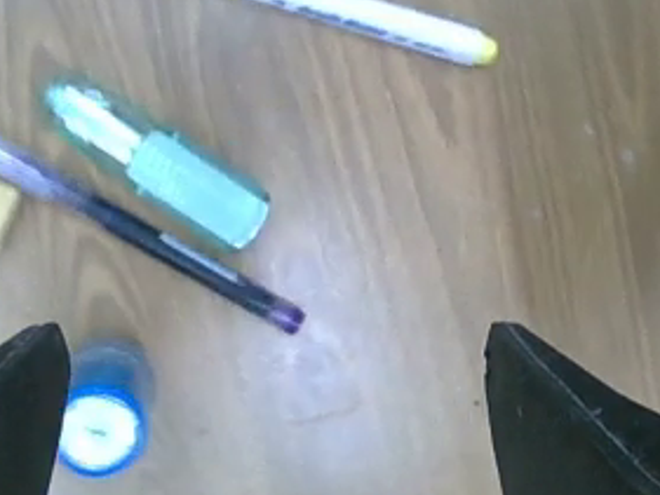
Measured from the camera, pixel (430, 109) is thirty-four centimetres away.
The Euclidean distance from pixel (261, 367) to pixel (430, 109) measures eleven centimetres.
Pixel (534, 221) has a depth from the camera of thirty-five centimetres.
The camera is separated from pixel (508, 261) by thirty-five centimetres.
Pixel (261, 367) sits thirty-four centimetres from the camera.
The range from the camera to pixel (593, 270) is thirty-six centimetres.
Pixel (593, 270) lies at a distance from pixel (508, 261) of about three centimetres.
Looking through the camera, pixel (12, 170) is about thirty centimetres away.
